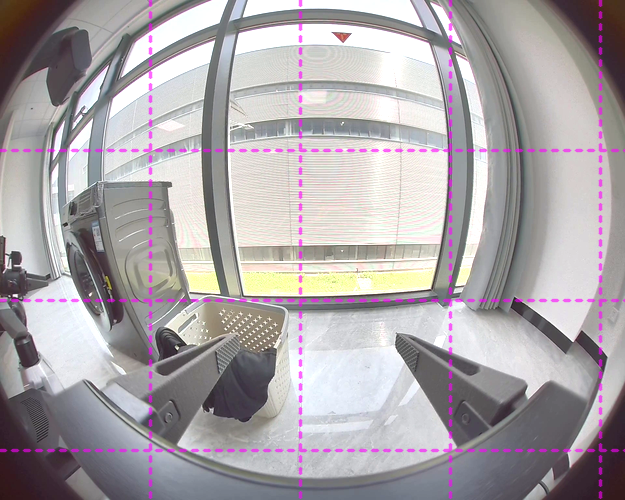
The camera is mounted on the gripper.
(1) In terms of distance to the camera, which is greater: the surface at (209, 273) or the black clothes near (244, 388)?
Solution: The surface at (209, 273).
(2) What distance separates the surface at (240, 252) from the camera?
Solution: 1047mm.
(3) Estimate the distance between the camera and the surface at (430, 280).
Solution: 1124mm.
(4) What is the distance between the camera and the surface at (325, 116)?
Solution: 796mm.
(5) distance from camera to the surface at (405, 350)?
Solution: 92mm.
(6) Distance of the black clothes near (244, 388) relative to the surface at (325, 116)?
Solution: 1187mm.
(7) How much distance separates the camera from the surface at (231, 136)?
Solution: 826mm.
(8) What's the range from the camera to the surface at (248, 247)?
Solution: 1037mm.
